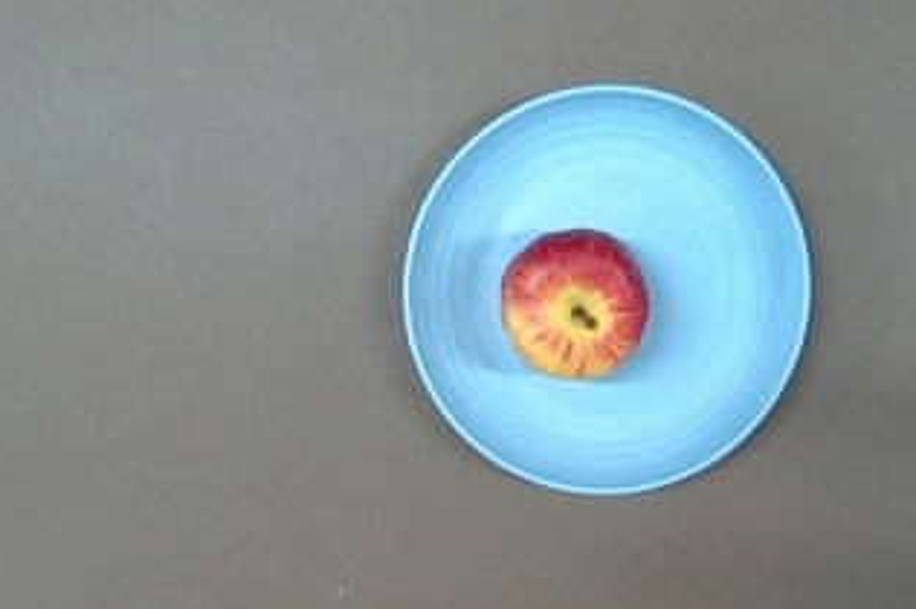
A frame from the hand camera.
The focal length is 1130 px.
(1) Roughly how far is the blue plate near (647, 169) from the apple near (575, 300) in the actual scene in cm?
Solution: 9.1 centimetres.
(2) is the apple near (575, 300) over 4 centimetres wide
(yes/no)
Solution: Yes.
(3) What's the blue plate's width in cm?
Solution: 19.9 centimetres.
